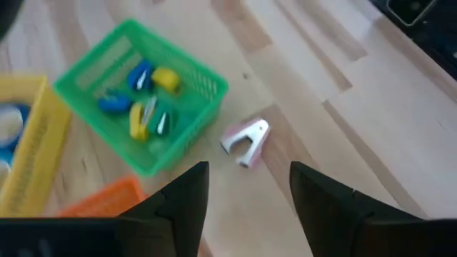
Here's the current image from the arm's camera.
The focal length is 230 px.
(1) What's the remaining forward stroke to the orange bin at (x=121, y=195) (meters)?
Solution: Close to 0.074 m.
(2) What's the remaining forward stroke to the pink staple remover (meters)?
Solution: Close to 0.132 m.
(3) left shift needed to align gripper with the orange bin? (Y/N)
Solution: Y
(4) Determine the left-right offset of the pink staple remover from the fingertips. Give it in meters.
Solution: Best guess: 0.014 m to the right.
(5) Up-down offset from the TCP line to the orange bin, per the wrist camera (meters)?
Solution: Should be 0.067 m down.
